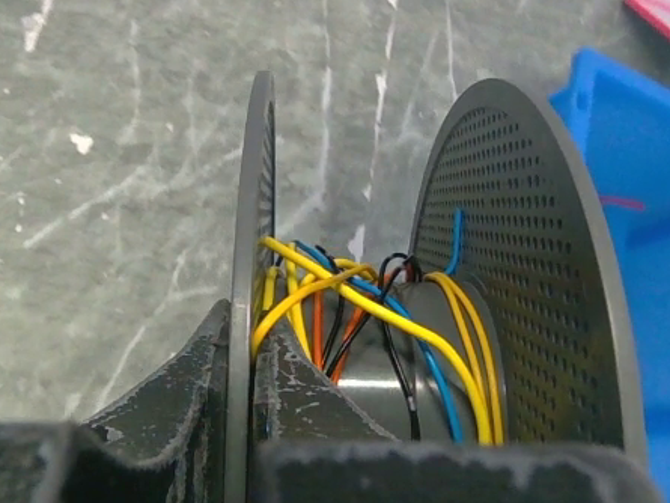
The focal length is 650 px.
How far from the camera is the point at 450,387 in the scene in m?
0.164

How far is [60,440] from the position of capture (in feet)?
0.112

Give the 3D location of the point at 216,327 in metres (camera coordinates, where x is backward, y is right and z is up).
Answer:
(-0.124, -0.023, -0.015)

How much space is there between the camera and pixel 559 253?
5.15 inches

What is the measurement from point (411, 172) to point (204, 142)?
0.143 metres

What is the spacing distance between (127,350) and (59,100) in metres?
0.152

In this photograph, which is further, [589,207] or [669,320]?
[669,320]

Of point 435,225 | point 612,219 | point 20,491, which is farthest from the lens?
point 612,219

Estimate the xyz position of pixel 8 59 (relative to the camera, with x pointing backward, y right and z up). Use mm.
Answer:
(-362, -191, 112)

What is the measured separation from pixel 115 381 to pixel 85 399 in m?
0.018

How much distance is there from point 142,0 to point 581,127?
0.904 ft

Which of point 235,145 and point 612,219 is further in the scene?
point 612,219

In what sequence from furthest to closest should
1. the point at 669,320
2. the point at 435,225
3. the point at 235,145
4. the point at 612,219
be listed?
1. the point at 612,219
2. the point at 669,320
3. the point at 235,145
4. the point at 435,225

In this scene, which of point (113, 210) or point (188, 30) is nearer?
point (113, 210)

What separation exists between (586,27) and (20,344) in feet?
1.602

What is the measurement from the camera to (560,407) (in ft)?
0.416

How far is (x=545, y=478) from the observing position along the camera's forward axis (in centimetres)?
3.4

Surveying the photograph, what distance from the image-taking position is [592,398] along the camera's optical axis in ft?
0.380

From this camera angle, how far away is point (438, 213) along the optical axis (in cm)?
20.8

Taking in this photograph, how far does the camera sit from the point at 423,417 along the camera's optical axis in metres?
0.162

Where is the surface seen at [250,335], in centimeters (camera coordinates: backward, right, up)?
(-11.6, -1.5, -1.5)

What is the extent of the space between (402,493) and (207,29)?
1.388ft

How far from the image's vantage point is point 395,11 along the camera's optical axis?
478mm
